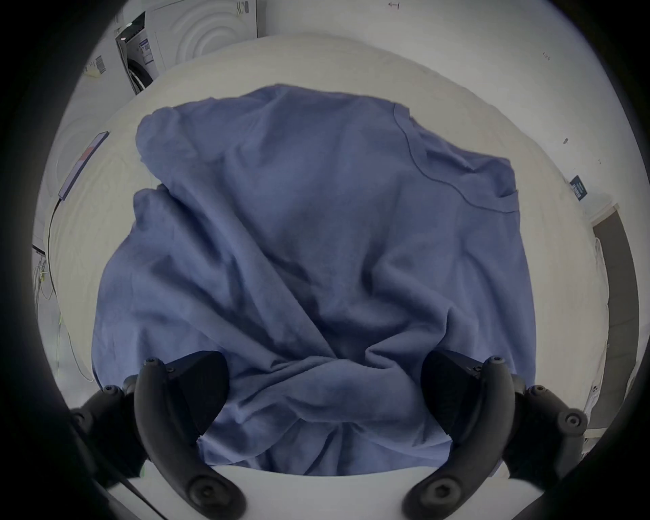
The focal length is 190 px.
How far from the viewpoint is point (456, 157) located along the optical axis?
0.498 ft

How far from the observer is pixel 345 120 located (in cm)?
18.9

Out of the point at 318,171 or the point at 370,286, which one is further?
the point at 318,171

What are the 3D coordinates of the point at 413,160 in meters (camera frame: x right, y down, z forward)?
(0.099, -0.113, 0.183)

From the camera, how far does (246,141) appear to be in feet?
0.562

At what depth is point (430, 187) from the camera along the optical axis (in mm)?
177

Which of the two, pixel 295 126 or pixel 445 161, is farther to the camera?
pixel 295 126

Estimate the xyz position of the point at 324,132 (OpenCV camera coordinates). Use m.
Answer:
(-0.001, -0.142, 0.182)

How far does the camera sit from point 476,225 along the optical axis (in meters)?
0.140

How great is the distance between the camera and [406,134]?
0.616 ft

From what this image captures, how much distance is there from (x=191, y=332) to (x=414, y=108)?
0.358 meters

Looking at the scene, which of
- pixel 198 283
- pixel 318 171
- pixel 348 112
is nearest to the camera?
pixel 198 283

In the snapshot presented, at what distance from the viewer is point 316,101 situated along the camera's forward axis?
0.191 metres

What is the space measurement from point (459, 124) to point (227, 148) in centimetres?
32.6

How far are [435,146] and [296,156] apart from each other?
0.477ft

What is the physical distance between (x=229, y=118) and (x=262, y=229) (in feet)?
0.537

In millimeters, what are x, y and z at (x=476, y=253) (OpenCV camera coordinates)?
(136, -7, 138)

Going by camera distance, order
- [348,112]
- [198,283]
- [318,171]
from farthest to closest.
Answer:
[348,112] > [318,171] > [198,283]

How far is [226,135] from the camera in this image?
0.173m

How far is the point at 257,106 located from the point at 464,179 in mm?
249

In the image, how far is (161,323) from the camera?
130 millimetres

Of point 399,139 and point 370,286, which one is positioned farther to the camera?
point 399,139

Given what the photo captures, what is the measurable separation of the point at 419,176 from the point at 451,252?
8.8cm
